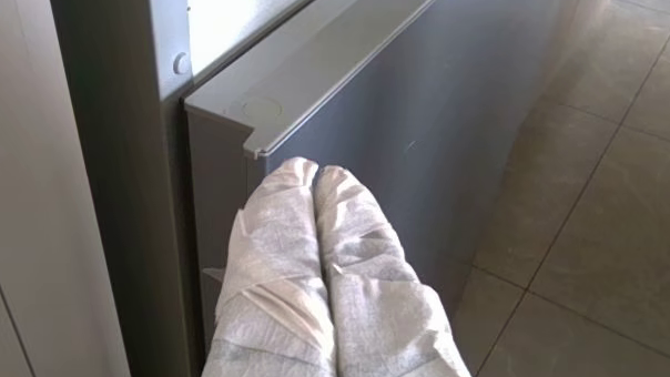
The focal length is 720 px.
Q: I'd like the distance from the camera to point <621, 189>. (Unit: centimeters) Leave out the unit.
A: 152.3
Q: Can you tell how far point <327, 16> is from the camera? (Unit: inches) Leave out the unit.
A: 16.6
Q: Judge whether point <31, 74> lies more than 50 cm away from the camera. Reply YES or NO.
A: NO
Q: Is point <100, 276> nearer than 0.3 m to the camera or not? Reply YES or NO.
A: NO
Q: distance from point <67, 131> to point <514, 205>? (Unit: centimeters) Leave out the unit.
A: 124.1
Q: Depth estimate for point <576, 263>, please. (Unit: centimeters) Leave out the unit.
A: 136.9
